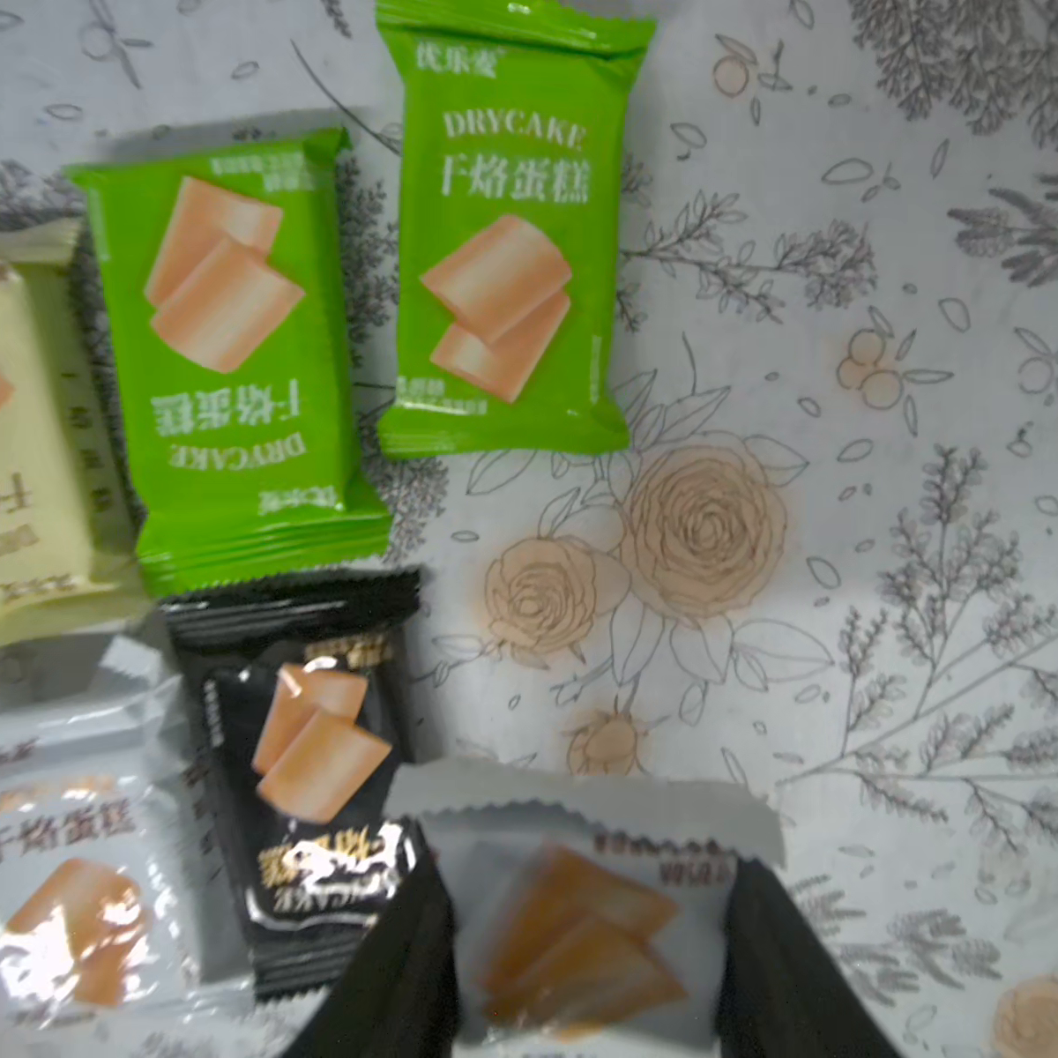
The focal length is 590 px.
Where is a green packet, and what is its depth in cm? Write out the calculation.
Location: (218, 226)
Edges: (118, 381), (347, 346)
Size in the image = sqrt((347 - 118)^2 + (381 - 346)^2) = 232 px
Real size ≈ 4.4 cm
Depth = focal length * real size / size in the image = 590 * 4.4 / 232 = 11.2 cm
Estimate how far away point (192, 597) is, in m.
0.13
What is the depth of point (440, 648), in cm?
14.2
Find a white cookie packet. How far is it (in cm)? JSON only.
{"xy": [64, 787], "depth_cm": 12.6}
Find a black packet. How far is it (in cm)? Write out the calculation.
Location: (317, 875)
Edges: (210, 802), (410, 753)
Size in the image = sqrt((410 - 210)^2 + (802 - 753)^2) = 206 px
Real size ≈ 4.5 cm
Depth = focal length * real size / size in the image = 590 * 4.5 / 206 = 12.9 cm
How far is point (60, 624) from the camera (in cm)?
12.3
